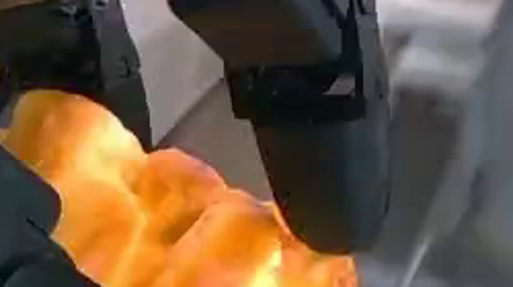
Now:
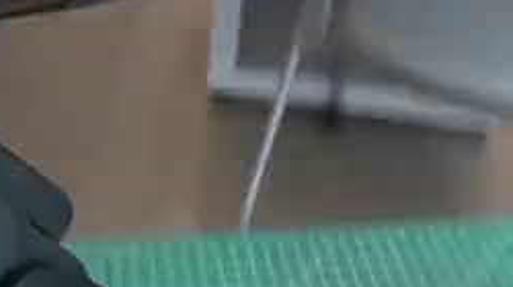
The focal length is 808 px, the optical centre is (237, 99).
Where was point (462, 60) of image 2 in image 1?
out of view
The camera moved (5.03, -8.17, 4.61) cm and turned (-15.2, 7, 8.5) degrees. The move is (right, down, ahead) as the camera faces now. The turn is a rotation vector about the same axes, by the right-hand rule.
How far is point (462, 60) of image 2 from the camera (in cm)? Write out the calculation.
Same point in image 1: out of view, so can't triangulate
Depth ≈ 114.2 cm
